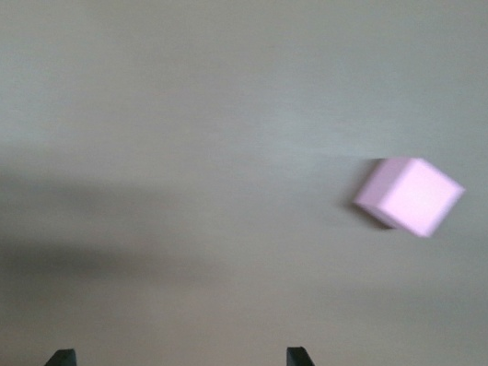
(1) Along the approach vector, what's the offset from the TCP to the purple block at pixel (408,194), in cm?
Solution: 19.9 centimeters.
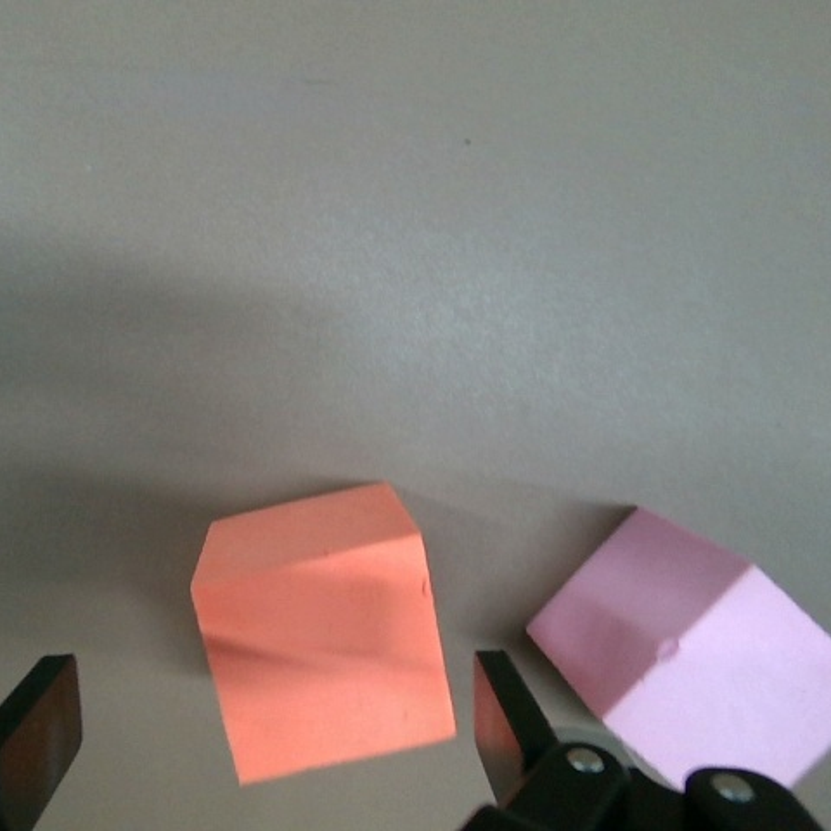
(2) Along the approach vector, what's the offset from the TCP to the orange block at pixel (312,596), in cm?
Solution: 0.9 centimeters.
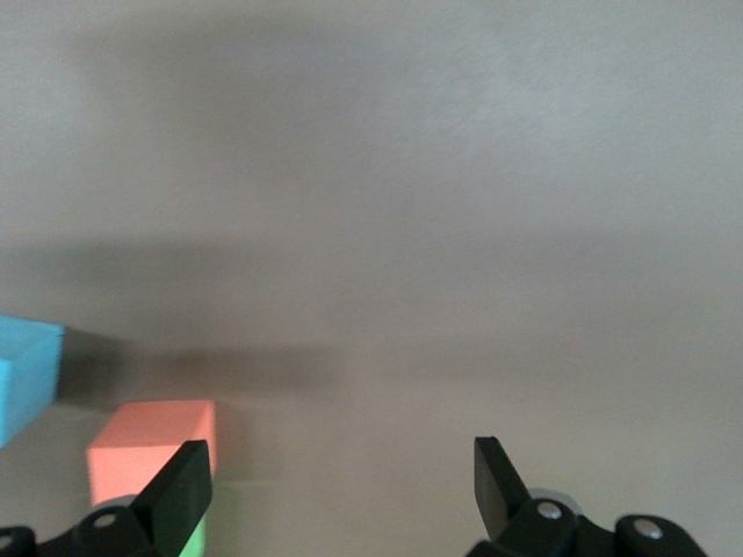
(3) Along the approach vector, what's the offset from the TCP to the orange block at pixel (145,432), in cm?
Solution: 11.8 centimeters.
